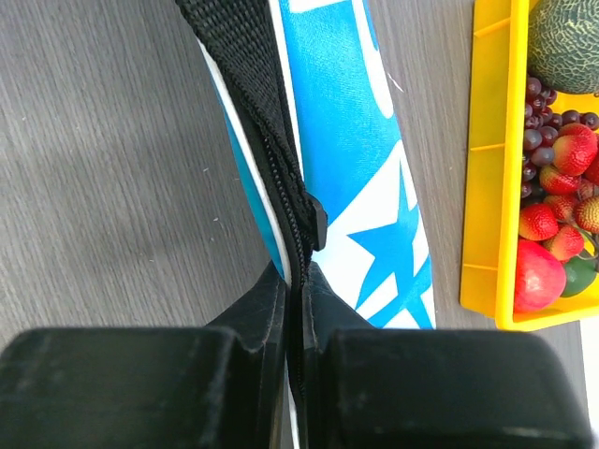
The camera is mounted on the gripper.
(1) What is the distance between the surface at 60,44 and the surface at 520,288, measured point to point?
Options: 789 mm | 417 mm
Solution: 417 mm
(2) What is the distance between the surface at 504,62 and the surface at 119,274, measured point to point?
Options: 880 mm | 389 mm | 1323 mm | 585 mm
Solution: 389 mm
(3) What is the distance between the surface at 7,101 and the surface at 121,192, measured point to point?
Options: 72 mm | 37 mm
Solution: 72 mm
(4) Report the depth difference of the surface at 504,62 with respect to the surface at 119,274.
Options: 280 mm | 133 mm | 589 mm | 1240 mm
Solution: 133 mm
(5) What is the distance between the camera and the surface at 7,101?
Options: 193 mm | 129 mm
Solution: 193 mm
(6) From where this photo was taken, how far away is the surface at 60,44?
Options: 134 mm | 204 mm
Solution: 204 mm
